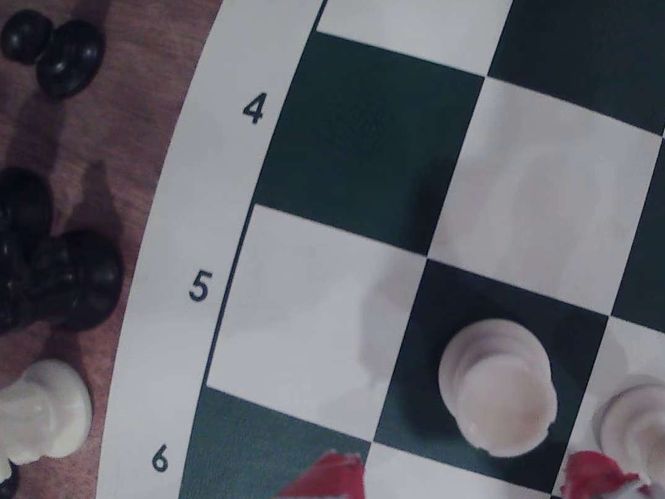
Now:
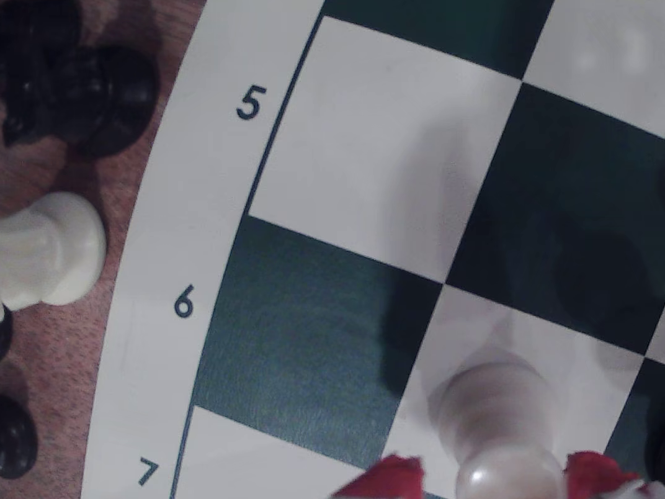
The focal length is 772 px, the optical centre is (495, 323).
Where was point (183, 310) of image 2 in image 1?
[160, 465]
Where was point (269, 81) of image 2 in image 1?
[213, 266]
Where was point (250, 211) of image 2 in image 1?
[208, 382]
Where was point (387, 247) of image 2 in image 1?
[322, 413]
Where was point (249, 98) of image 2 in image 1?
[198, 282]
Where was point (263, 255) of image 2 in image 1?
[222, 420]
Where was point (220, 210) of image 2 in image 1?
[182, 381]
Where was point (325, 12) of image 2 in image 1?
[256, 201]
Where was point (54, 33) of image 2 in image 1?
[29, 220]
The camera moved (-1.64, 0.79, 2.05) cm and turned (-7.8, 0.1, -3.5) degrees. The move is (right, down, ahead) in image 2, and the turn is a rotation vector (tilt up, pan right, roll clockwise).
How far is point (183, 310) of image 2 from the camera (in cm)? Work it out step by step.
Same point in image 1: (160, 465)
Lens distortion: too large to triangulate
Depth ≈ 12.8 cm
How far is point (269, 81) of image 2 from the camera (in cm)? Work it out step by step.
Same point in image 1: (213, 266)
Lens distortion: too large to triangulate
Depth ≈ 12.1 cm
